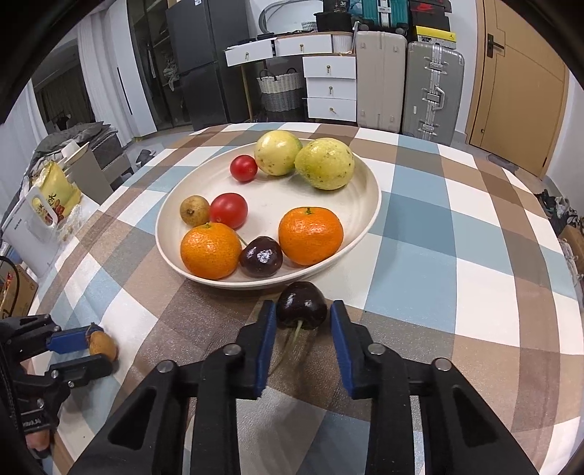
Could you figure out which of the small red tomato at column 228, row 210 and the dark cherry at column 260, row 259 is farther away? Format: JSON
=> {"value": "small red tomato"}
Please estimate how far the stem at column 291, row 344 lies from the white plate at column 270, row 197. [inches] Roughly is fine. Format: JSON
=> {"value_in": 6}
